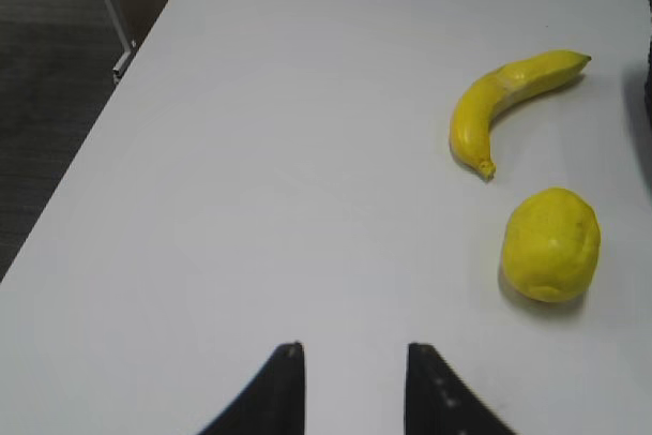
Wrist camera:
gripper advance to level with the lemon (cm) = 22.8
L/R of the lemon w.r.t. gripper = right
